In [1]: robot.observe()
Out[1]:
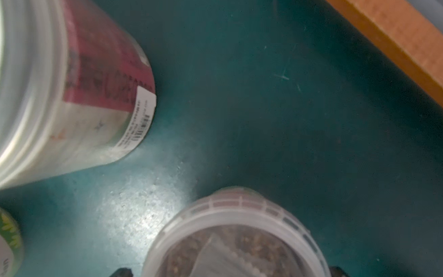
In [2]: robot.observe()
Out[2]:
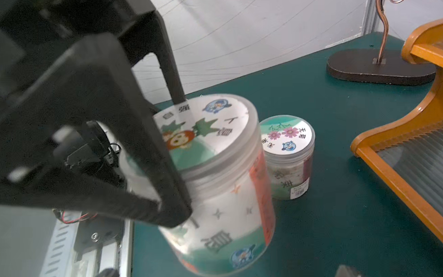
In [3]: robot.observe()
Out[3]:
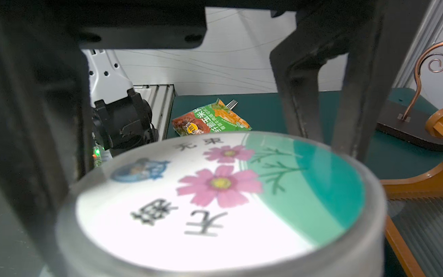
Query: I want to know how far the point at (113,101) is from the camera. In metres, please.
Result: 0.346
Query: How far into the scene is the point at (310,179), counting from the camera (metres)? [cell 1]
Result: 0.137
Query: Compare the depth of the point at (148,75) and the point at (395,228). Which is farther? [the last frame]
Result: point at (148,75)
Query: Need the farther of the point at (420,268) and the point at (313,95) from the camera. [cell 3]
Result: point at (420,268)
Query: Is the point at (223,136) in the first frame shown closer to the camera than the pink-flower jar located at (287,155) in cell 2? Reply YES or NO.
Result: YES
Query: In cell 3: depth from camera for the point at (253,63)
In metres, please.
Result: 0.651
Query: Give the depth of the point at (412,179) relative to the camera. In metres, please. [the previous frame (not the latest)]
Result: 0.323
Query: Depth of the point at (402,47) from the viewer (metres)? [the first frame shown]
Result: 0.107
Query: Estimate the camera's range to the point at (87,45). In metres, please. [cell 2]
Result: 0.065
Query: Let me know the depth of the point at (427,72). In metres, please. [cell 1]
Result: 0.106
